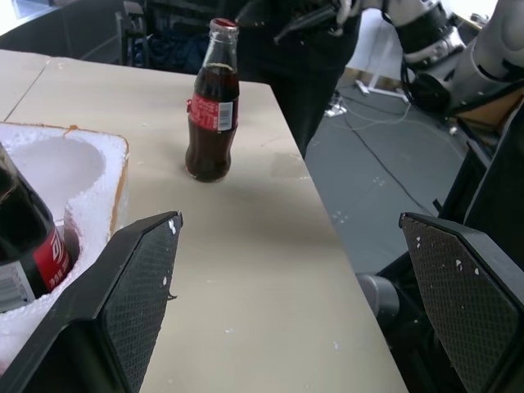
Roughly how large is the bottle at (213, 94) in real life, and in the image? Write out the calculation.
Actual span ≈ 17.6 cm
Edge pixels: (209, 181), (217, 18)
Span in the image = √((217 - 209)² + (181 - 18)²) = 163 px
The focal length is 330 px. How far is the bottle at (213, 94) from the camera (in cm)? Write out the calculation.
Distance from the camera = focal length × actual span / span in the image = 330 × 17.6 / 163 = 35.6 cm
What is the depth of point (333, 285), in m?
0.323
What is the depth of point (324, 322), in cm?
28.9
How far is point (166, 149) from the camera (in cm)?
42.5
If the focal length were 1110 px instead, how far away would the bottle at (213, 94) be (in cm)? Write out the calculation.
Distance from the camera = focal length × actual span / span in the image = 1110 × 17.6 / 163 = 119.9 cm
